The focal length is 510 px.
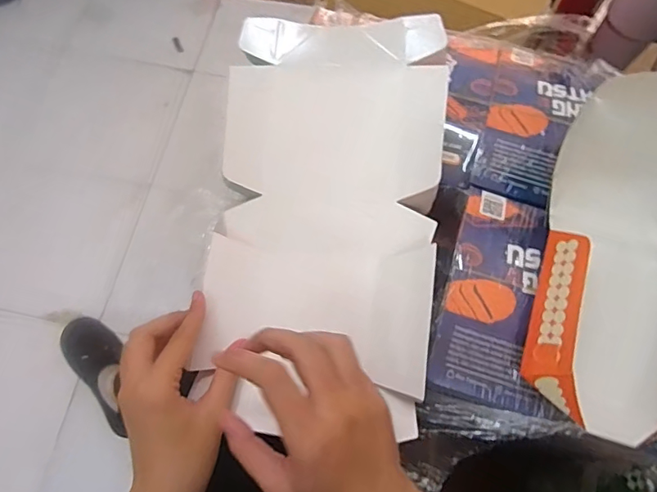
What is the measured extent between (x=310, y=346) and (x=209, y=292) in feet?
0.416

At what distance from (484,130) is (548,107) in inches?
2.48

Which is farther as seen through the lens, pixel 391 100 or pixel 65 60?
pixel 65 60

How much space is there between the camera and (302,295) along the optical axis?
0.389m

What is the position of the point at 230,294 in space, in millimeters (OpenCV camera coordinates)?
(-76, 38, 391)

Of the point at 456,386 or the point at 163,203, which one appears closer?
the point at 456,386

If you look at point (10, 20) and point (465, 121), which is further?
point (10, 20)

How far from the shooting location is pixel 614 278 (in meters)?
0.374

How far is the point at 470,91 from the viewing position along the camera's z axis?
441 millimetres

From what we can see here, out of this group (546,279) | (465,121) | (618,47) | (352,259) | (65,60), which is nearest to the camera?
(546,279)

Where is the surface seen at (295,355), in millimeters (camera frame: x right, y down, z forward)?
(-19, 62, 290)

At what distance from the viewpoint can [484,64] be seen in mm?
460

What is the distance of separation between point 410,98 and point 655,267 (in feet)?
0.717

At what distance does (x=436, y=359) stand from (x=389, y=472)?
0.094 meters

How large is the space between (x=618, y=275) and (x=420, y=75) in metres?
0.207

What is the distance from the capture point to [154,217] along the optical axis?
4.369 ft

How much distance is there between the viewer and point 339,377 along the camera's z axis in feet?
0.954

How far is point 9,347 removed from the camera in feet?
3.918

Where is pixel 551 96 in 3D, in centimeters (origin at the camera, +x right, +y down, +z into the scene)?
(19.2, -12.9, 44.5)

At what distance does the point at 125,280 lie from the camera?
129.0cm

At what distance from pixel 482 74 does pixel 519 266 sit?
0.183 m

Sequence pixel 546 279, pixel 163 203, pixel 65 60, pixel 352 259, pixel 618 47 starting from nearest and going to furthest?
pixel 546 279 → pixel 352 259 → pixel 618 47 → pixel 163 203 → pixel 65 60

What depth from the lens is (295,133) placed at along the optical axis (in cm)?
42.0
